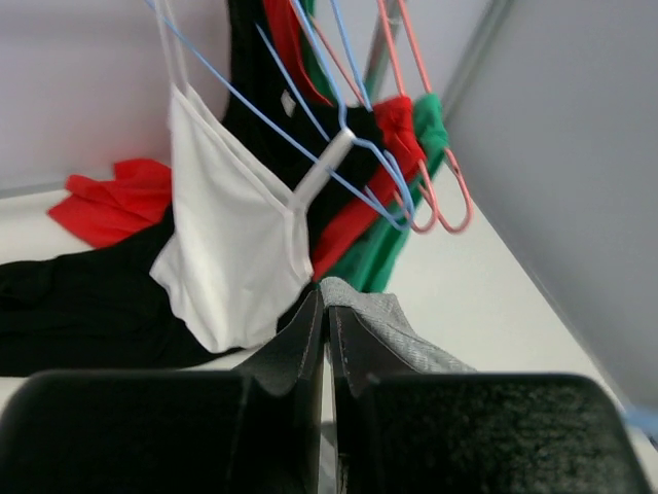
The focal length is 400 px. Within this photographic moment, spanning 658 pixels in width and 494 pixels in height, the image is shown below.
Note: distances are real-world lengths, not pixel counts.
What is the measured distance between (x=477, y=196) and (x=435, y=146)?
0.573 meters

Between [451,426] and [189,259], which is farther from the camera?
[189,259]

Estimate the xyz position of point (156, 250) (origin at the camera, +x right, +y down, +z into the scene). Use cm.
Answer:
(-24.0, -0.4, 55.2)

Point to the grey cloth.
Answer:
[396,334]

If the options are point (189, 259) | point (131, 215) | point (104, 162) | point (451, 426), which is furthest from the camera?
point (104, 162)

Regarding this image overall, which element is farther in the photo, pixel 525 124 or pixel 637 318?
pixel 525 124

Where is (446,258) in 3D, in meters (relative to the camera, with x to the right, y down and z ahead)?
(0.197, 0.009, 0.689)

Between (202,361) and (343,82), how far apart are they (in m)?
0.515

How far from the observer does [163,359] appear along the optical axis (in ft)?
1.609

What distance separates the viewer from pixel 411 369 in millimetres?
78

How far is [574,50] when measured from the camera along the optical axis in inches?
23.93

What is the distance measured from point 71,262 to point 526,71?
2.523ft

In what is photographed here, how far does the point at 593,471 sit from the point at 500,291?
0.696 meters

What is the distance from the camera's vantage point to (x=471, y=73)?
2.583 ft

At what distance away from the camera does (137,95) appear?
1.879 feet

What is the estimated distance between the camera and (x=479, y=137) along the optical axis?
0.809 m

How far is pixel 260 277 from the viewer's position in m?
0.429

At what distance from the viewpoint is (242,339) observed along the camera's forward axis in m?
0.489
